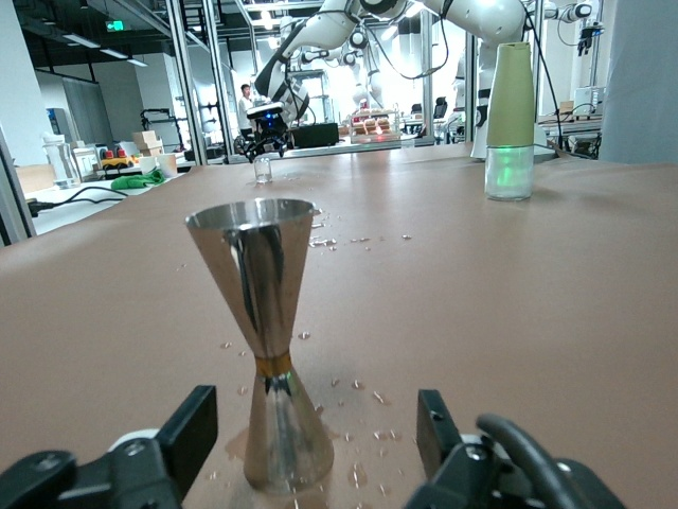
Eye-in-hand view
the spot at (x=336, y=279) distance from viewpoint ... 0.398 metres.
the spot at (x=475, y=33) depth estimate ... 1.022 metres.
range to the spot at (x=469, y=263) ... 0.408 metres.
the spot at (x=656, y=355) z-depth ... 0.238 metres.
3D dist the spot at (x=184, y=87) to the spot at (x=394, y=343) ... 1.691 metres.
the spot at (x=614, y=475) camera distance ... 0.166 metres.
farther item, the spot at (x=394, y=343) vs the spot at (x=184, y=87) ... The spot at (x=184, y=87).
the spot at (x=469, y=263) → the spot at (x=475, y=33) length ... 0.864 metres.
